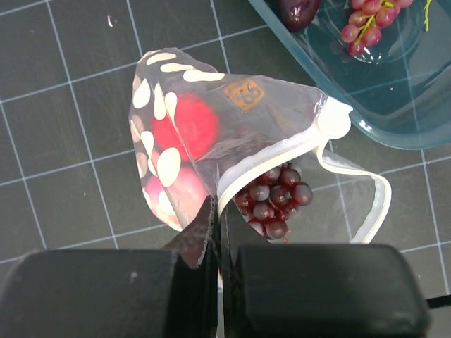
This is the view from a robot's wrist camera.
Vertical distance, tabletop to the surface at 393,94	0.0 centimeters
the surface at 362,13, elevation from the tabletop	3.4 centimeters
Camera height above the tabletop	36.0 centimeters
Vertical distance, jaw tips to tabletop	21.4 centimeters
